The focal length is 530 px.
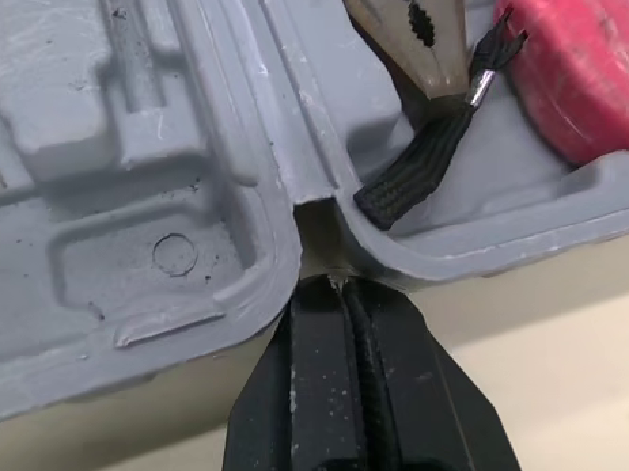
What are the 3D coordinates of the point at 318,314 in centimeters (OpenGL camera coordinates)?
(0.0, -1.2, -8.1)

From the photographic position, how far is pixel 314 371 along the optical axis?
67 millimetres

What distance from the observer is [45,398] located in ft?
0.230

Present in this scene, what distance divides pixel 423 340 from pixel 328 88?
45 millimetres

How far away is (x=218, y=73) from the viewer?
0.299 feet

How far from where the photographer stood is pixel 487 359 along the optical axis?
104mm

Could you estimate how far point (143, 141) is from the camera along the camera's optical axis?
95 mm

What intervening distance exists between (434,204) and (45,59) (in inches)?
3.00

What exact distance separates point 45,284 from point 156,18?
5.3 centimetres

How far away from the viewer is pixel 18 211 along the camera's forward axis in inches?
3.69

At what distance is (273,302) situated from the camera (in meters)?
0.078

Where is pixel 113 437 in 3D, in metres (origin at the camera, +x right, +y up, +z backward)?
(-0.034, -0.035, -0.089)

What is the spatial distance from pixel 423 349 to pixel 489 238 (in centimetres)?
2.6

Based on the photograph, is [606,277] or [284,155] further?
[606,277]

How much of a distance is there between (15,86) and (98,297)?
3.9 cm

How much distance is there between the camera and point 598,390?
105 mm

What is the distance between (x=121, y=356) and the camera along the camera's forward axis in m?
0.073

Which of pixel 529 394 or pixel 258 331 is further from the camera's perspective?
pixel 529 394

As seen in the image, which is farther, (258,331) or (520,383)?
(520,383)

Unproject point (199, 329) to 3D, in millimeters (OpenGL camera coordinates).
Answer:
(-17, -14, -76)

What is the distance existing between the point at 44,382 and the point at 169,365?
0.017m
